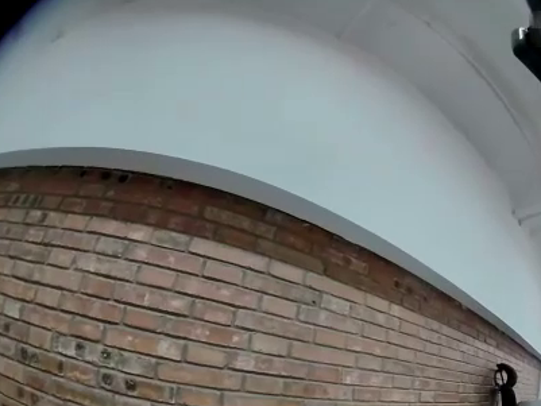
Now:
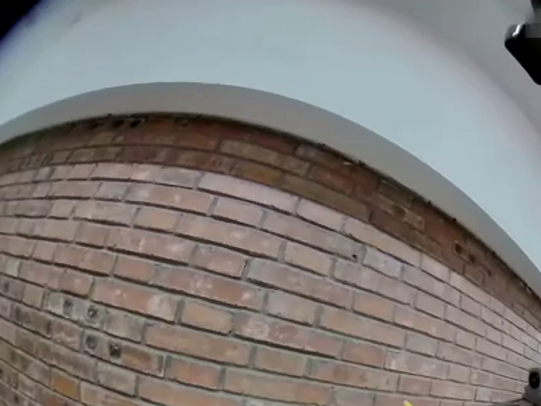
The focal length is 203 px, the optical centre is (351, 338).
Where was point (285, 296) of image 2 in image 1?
[264, 336]
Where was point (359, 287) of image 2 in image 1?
[318, 325]
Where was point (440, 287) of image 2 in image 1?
[382, 318]
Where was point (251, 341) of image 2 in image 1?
[241, 372]
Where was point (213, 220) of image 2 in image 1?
[205, 280]
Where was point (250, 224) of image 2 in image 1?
[234, 283]
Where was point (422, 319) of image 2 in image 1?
[369, 343]
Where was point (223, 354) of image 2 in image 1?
[221, 382]
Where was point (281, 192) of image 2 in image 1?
[255, 254]
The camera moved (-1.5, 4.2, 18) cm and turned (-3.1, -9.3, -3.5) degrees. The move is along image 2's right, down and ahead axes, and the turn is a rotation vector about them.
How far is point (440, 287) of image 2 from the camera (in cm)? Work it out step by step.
In image 1: (382, 318)
Lens distortion: too large to triangulate
Estimated depth ~ 57.7 cm
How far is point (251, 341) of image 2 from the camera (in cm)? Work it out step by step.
In image 1: (241, 372)
Lens distortion: too large to triangulate
Estimated depth ~ 39.6 cm
